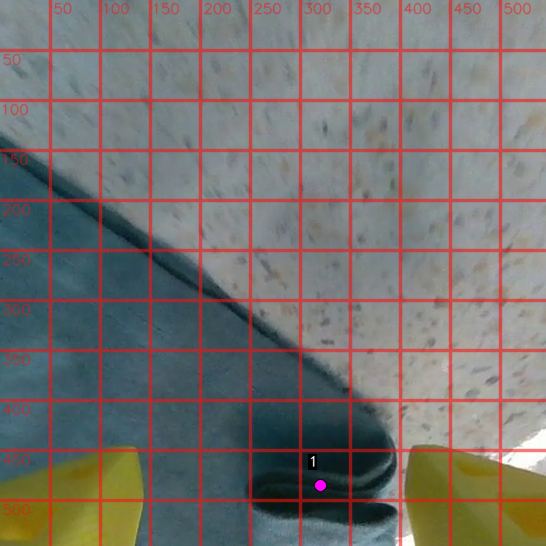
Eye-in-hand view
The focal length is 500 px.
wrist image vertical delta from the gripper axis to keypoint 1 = 3.5 cm down
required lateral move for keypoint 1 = Right
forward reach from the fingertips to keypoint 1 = 2.8 cm
